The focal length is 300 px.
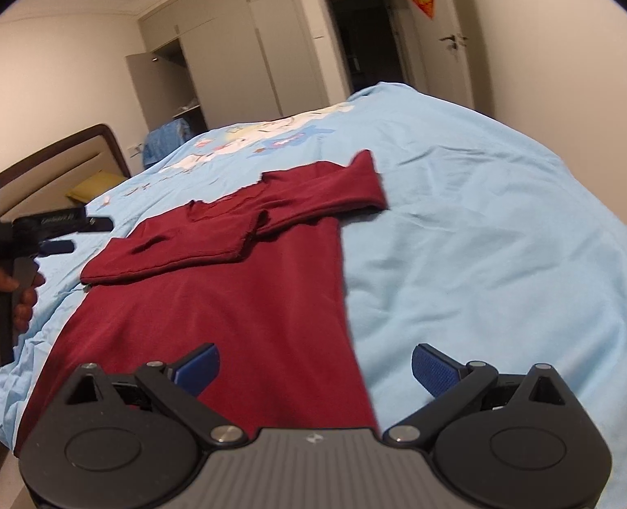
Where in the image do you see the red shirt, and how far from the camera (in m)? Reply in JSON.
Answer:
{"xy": [230, 299], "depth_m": 0.251}

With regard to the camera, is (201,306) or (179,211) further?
(179,211)

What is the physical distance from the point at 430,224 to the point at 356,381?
18.5cm

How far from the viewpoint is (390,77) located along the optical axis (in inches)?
139.47

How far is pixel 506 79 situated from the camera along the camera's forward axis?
1545 mm

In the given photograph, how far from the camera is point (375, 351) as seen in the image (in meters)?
0.187

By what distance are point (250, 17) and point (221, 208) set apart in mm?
2764

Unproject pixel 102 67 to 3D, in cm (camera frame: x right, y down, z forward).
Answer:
(-192.3, -176.3, 186.2)

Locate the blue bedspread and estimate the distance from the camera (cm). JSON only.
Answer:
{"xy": [476, 243], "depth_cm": 23.8}

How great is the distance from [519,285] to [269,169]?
549 millimetres

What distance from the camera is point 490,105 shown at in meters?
1.910

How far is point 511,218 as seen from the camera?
24.1 cm

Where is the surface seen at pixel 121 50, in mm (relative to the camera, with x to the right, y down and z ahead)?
(-1903, -2082, 2052)

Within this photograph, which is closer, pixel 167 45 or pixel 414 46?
pixel 167 45

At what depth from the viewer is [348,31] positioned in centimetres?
324.5

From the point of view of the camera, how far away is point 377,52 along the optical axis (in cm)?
337.1

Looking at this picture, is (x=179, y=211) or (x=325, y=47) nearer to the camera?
(x=179, y=211)

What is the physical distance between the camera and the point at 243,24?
2.193m

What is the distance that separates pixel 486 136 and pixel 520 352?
462mm
